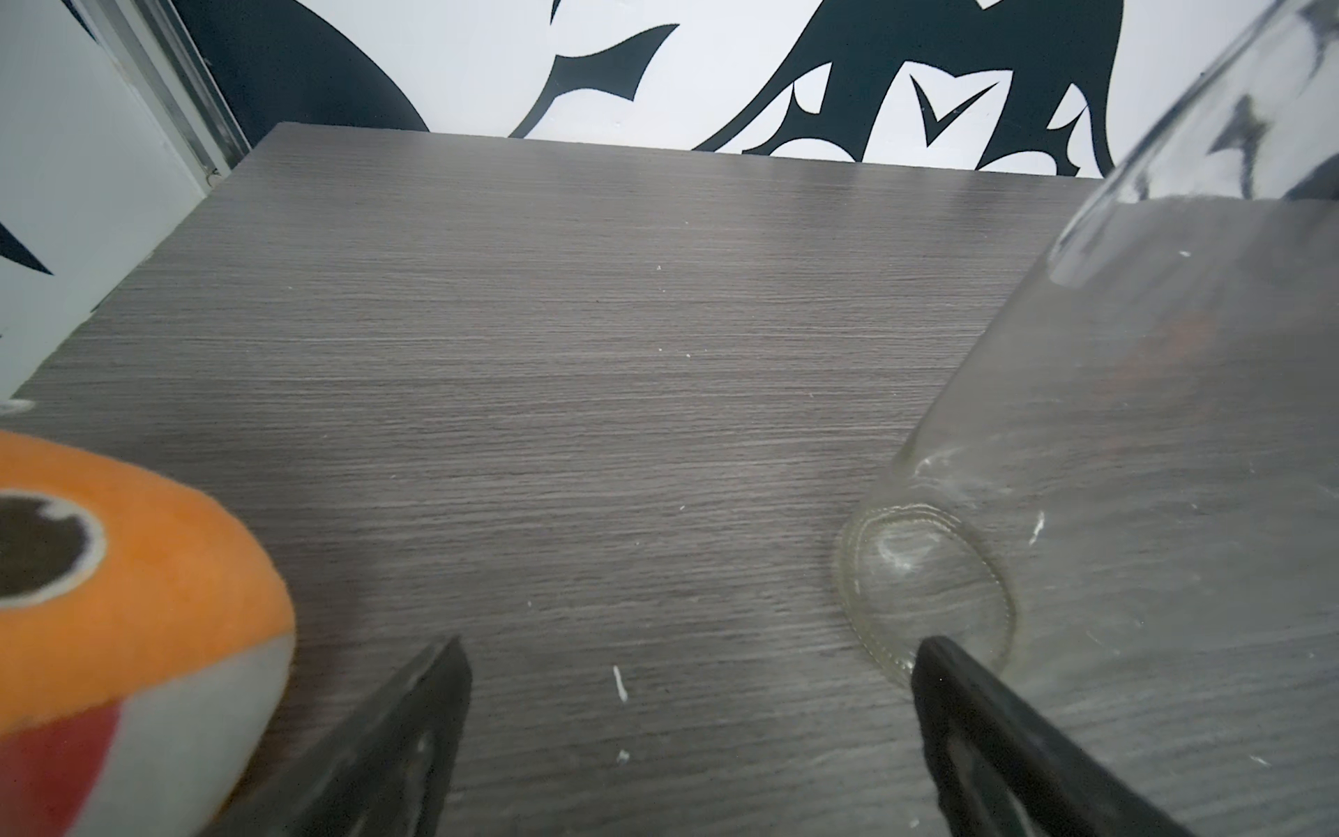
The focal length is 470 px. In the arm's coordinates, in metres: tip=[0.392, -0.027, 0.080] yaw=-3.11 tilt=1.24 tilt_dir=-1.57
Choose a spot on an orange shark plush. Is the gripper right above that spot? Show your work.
Orange shark plush: pixel (146, 608)
Where the gripper would land: (660, 739)
Error right in the image ≈ -0.110 m
Error up in the image ≈ 0.008 m
Image right, in the arm's axes = (cos(yaw), sin(yaw)) = (cos(-3.11), sin(-3.11)) = (-1.000, -0.032)
Image up, in the arm's axes = (-sin(yaw), cos(yaw)) = (0.032, -1.000)
Move = error right × image right + error up × image up = -0.110 × (-1.000, -0.032) + 0.008 × (0.032, -1.000) = (0.110, -0.004) m
Target = tip + move = (0.392, -0.027) + (0.110, -0.004) = (0.502, -0.031) m
Length of the move = √(0.110² + (-0.004)²) = 0.110 m
Lined up (within 0.02 m)? 0.110 ≥ 0.02, so no
